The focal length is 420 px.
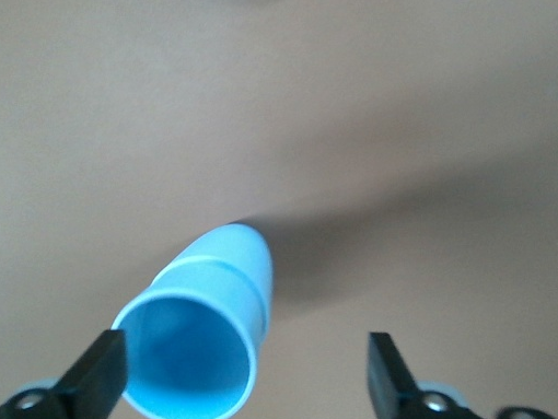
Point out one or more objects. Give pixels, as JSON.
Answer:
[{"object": "cup", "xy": [200, 348]}]

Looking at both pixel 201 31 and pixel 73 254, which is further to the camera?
pixel 73 254

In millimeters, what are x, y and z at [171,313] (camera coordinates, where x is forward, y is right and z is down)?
(264, -66, 64)

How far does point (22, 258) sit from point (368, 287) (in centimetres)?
31.2

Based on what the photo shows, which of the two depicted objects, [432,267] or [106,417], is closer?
[106,417]

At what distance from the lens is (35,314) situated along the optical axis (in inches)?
15.86

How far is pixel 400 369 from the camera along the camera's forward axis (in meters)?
0.125

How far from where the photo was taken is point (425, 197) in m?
0.338

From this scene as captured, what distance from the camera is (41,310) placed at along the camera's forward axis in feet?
1.315

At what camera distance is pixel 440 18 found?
29.9 centimetres

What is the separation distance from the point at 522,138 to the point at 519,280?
11.8 cm

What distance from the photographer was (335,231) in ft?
1.158

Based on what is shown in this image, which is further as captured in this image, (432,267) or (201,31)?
(432,267)

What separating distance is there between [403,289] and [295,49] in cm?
21.5

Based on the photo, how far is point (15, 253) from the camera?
0.386 metres

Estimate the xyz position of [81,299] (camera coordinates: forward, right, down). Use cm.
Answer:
(39.3, -18.2, 8.3)

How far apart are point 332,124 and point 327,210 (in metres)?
0.070

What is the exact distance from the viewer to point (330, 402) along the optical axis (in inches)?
15.77
